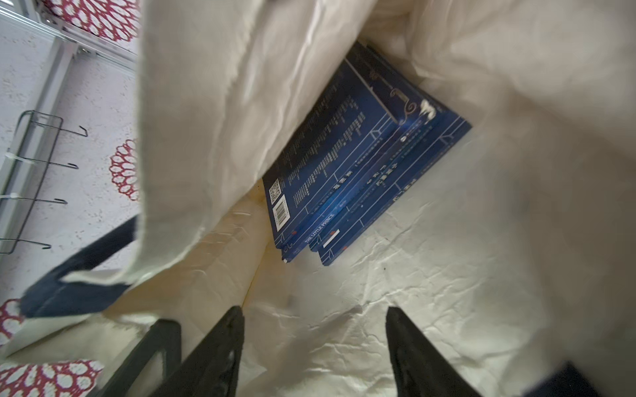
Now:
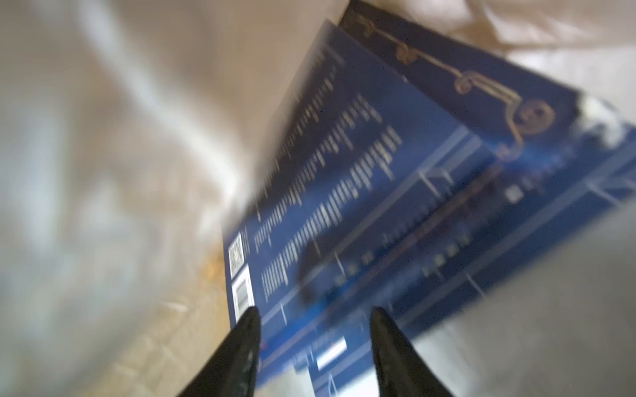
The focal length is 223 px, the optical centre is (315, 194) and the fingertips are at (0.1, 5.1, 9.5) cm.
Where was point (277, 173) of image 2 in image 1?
[303, 139]
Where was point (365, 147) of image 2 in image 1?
[350, 121]
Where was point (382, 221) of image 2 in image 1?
[354, 155]
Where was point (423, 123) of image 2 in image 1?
[373, 110]
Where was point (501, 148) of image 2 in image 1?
[401, 120]
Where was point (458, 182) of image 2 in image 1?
[385, 135]
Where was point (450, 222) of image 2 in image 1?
[382, 151]
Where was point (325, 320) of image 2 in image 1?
[328, 210]
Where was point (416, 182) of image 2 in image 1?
[368, 136]
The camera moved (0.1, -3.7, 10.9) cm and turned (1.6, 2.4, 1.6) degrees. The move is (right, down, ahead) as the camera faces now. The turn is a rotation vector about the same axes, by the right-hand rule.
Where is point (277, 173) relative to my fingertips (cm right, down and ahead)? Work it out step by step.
Match in image 1: (303, 139)
Lens distortion: small, but non-square pixels can throw off triangulation
Estimated depth ≈ 15.5 cm
Right of the camera = (x - centre x) * depth / focal length = (277 - 315) * 15.5 / 223 = -2.6 cm
Down from the camera = (y - centre y) * depth / focal length = (173 - 194) * 15.5 / 223 = -1.5 cm
From the fingertips = (right, down, depth) - fingertips = (-2.6, -1.5, 15.5) - (0.1, 5.1, 9.5) = (-2.7, -6.6, 6.0) cm
Is that point where the fingertips would close? no
